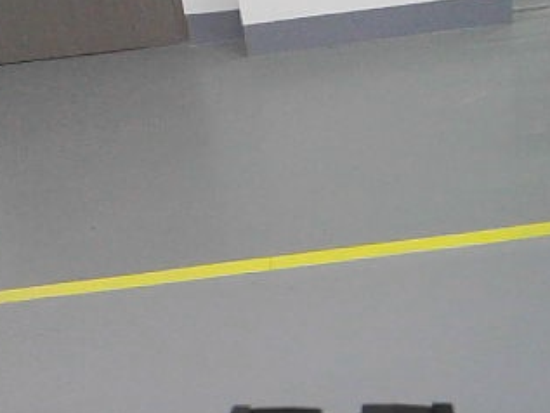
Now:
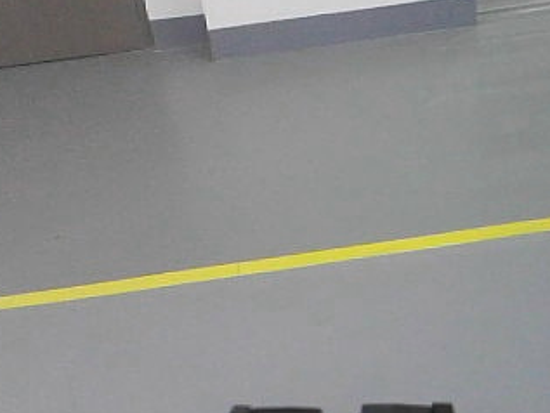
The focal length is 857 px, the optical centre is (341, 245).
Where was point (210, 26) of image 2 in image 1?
[245, 22]
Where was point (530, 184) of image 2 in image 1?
out of view
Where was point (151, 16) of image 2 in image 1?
[187, 11]
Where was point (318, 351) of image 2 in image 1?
[350, 347]
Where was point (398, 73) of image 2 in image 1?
[432, 71]
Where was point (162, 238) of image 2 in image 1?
[195, 232]
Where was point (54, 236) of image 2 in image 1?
[90, 228]
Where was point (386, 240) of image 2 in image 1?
[419, 237]
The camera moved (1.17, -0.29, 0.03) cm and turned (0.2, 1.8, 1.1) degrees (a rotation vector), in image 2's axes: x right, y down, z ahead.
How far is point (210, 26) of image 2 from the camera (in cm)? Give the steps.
Same point in image 1: (245, 22)
Lens distortion: small
Without the rotation = (245, 22) rotated by (-0.2, -1.8, -1.1) degrees = (213, 26)
Shift in x = 213 - 210 = 3 px, too small to triangulate
Depth ≈ 302.5 cm
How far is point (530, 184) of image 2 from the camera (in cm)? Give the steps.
Same point in image 1: out of view, so can't triangulate
Depth ≈ 200.7 cm
